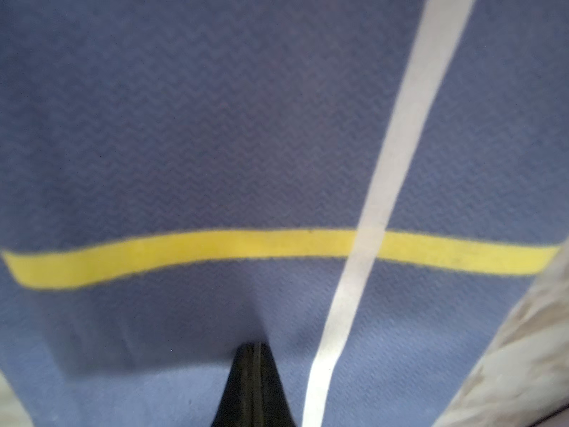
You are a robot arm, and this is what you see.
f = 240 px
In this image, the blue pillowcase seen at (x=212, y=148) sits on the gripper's left.
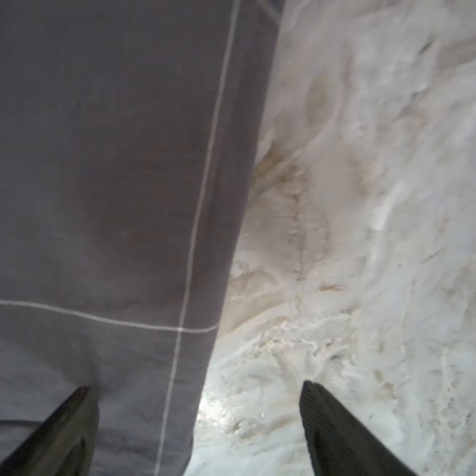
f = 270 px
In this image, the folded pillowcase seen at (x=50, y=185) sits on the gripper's left.
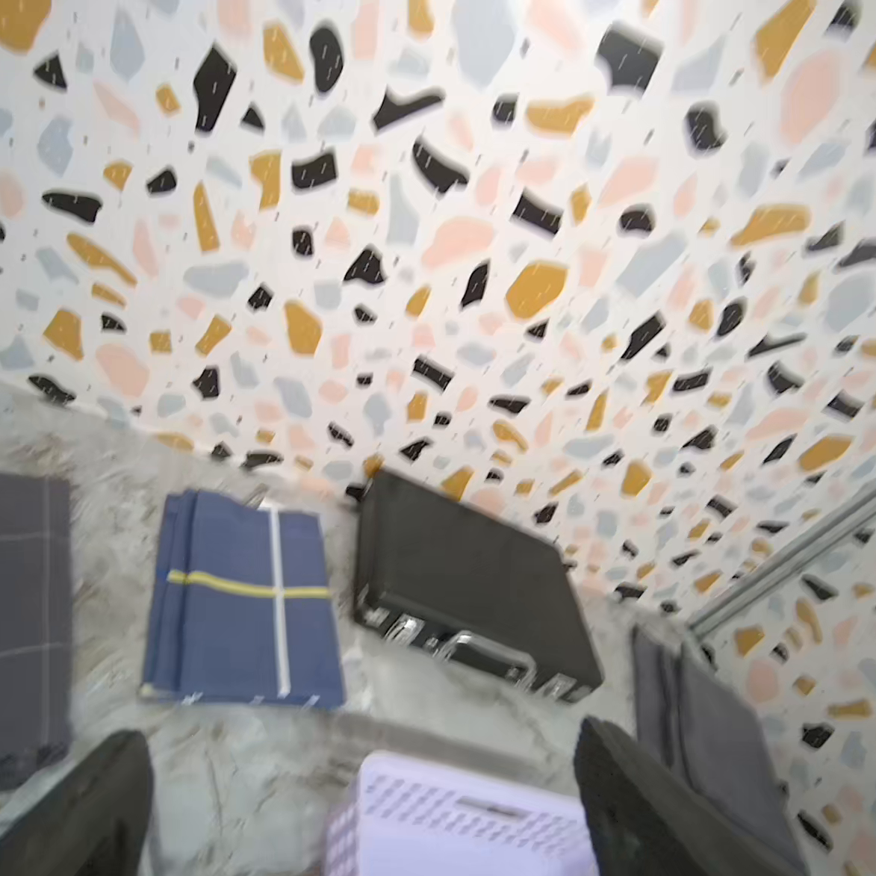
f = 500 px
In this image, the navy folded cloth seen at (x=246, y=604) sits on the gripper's left.
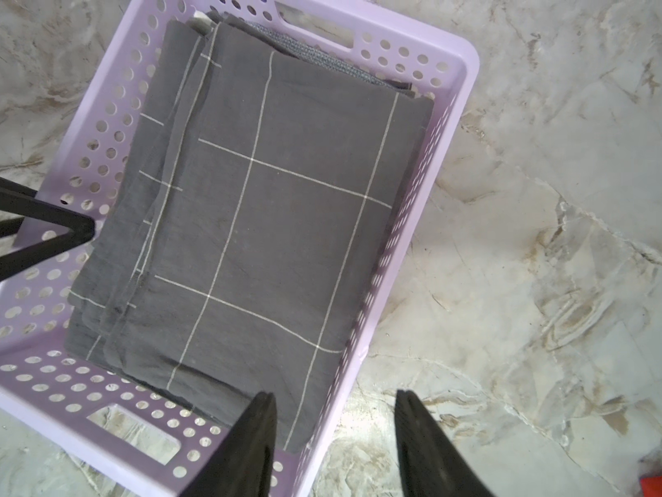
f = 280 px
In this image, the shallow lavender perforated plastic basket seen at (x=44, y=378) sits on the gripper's left.
